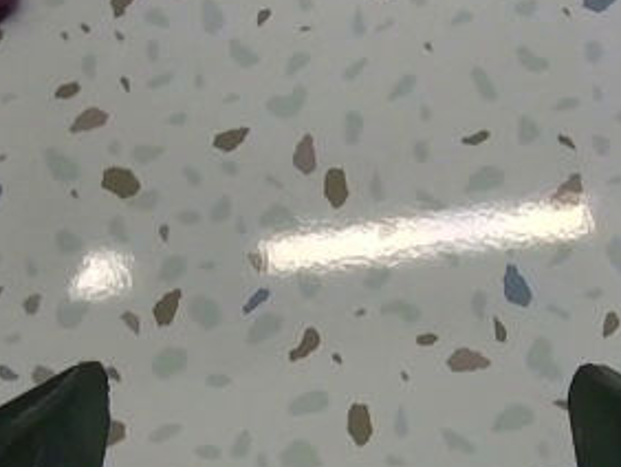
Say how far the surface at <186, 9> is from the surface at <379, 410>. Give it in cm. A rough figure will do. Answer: 23
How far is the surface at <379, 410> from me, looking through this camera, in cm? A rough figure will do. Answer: 42
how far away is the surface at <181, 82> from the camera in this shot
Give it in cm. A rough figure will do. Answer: 46
